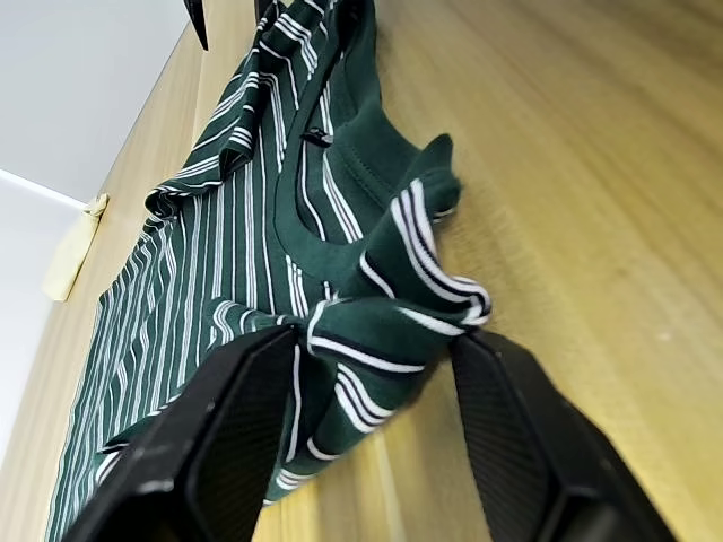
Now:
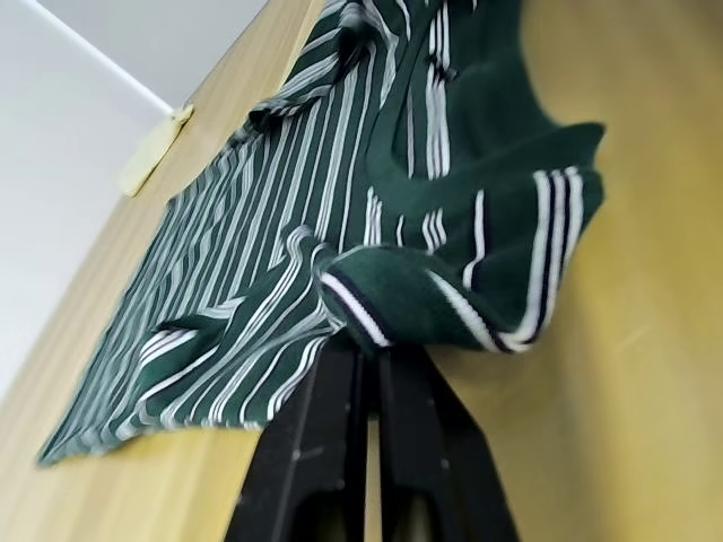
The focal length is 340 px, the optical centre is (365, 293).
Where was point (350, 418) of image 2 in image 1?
on the gripper
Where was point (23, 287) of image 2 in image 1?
out of view
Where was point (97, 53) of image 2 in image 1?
out of view
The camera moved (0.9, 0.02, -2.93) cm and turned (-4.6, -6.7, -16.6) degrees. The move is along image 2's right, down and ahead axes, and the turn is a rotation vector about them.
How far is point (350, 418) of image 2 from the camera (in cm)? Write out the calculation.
Match in image 1: it moves with the camera, so can't triangulate
Depth ≈ 6.1 cm
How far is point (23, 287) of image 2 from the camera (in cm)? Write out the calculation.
Match in image 1: out of view, so can't triangulate
Depth ≈ 61.0 cm
